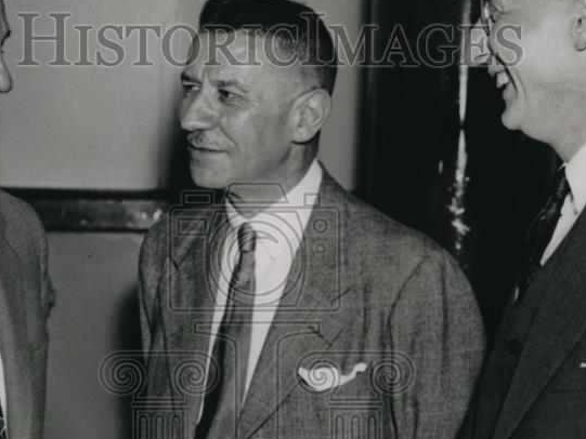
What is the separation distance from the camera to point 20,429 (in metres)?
1.82

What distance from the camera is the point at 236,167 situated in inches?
72.6

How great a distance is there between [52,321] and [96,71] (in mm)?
409

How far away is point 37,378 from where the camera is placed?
184 centimetres

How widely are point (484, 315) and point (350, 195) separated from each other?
11.1 inches

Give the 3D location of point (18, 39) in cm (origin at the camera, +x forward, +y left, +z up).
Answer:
(185, 44, 29)

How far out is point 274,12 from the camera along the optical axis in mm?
1838

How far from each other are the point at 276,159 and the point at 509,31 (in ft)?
1.36

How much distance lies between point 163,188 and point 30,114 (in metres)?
0.24

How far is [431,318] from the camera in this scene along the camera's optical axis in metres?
1.82

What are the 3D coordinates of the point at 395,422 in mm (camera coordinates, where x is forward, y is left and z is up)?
(1820, -161, -318)

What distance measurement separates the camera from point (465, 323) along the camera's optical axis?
1.82m

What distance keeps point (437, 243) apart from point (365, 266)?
12 centimetres

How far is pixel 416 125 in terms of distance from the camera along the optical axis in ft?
6.10

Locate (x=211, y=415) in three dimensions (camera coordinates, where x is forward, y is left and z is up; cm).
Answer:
(182, 13, -31)

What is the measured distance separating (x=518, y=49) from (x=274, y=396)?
662mm

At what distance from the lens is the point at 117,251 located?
1.86 m

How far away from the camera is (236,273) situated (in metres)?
1.84
